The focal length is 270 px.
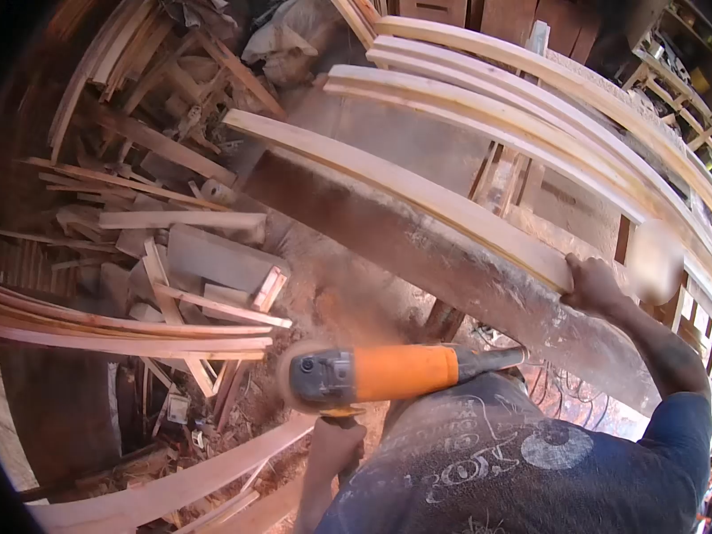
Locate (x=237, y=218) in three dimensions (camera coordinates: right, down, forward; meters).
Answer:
(-0.711, -0.291, 1.507)

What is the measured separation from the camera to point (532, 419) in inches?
8.36

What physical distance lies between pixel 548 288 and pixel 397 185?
39.1 centimetres

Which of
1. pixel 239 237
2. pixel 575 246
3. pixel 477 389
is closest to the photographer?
pixel 477 389

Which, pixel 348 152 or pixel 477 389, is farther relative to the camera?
pixel 348 152

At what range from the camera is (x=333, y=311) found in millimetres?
1438

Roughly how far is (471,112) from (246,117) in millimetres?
554

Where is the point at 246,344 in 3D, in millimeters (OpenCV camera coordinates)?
(-631, 433, 1435)

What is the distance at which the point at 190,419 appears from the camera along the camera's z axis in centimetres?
150.6

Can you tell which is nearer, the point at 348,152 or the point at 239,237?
the point at 348,152

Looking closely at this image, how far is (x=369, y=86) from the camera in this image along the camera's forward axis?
62.9 cm

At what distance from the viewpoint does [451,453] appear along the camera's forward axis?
0.680 ft

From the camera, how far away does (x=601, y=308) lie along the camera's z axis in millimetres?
285

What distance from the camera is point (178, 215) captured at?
132.9cm

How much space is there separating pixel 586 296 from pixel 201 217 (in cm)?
168.4

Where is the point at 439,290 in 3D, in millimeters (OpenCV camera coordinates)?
(165, 47, 523)

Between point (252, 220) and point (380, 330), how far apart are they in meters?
0.97

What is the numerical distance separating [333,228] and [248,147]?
61.08 inches

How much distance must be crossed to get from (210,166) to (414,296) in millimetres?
1518

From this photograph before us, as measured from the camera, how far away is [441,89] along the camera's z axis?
0.56 m

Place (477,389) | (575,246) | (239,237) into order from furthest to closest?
(239,237)
(575,246)
(477,389)

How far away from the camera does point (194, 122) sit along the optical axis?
1402mm
